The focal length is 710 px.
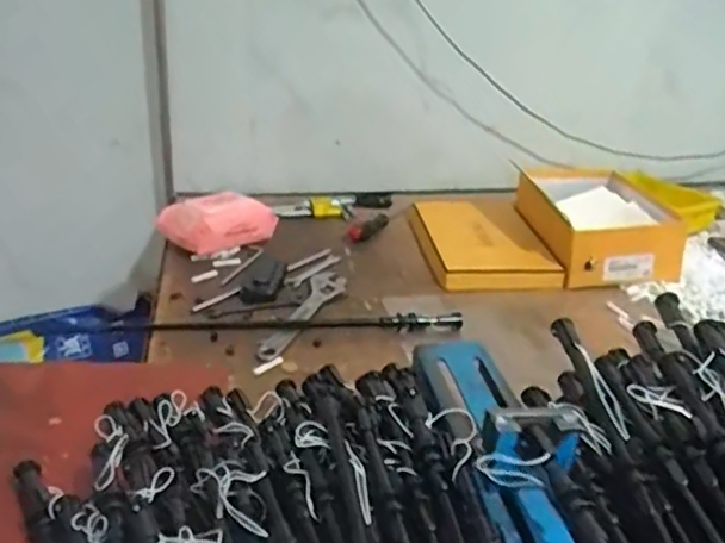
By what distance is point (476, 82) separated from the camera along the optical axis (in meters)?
1.60

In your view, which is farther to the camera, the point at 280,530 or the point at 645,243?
the point at 645,243

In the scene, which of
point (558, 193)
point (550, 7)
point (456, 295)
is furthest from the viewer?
point (550, 7)

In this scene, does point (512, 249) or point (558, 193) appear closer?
point (512, 249)

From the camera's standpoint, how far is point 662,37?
156.6cm

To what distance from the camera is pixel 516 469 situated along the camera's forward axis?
0.56 meters

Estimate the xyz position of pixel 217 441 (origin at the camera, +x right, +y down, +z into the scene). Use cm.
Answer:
(-14.5, 17.0, 70.8)

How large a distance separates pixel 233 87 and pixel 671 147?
3.325 feet

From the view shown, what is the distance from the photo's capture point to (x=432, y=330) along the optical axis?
1014 mm

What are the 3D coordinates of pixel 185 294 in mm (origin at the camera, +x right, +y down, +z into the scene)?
(-275, 36, 1097)

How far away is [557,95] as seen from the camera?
63.97 inches

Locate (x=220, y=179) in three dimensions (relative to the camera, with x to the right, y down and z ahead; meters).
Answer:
(-0.338, -0.219, 1.679)

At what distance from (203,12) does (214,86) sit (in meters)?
0.16

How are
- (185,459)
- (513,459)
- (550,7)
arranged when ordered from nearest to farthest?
(513,459), (185,459), (550,7)

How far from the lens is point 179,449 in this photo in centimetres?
68.4

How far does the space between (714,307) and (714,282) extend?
0.07m

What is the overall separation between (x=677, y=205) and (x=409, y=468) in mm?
1058

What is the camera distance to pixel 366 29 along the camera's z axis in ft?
4.96

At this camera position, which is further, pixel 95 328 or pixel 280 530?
pixel 95 328

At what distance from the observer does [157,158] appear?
5.012ft

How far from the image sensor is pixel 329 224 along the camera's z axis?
1.37m

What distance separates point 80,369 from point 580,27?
4.207 ft

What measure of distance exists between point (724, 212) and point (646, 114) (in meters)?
0.34
